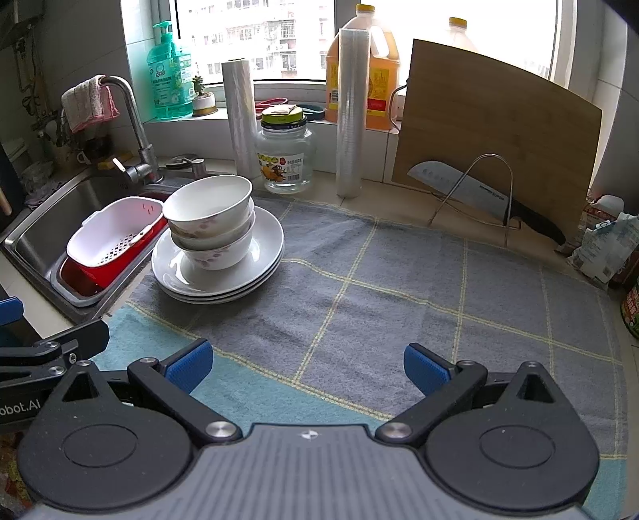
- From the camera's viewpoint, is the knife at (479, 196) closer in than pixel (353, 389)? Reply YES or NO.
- NO
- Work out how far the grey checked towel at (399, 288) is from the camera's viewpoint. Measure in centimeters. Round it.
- about 38 centimeters
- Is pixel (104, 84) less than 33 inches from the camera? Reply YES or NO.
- YES
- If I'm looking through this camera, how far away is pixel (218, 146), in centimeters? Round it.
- about 66 centimeters
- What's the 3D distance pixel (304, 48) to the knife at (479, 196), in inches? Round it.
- about 21 inches
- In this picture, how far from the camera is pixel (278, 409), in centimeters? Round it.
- about 27 centimeters
